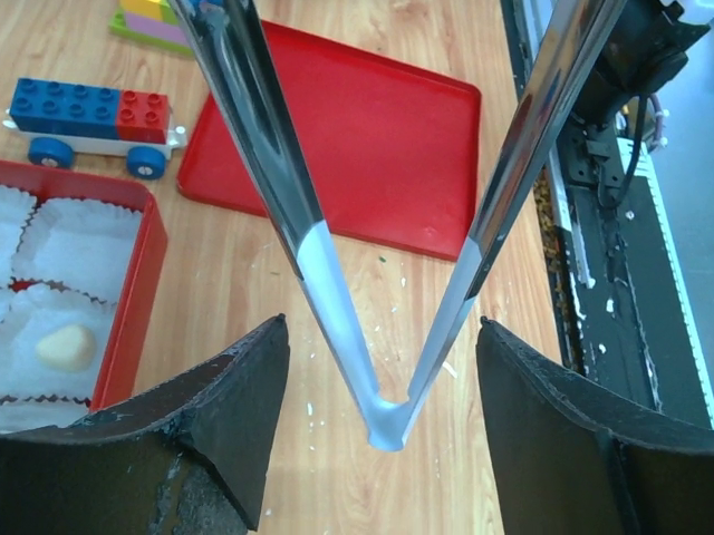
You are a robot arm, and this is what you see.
1. Judging by the camera image, is 'the gripper is not to the left of the toy car' true or false?
True
2. If you stood in front of the camera looking at it, would the toy car be on your left?
No
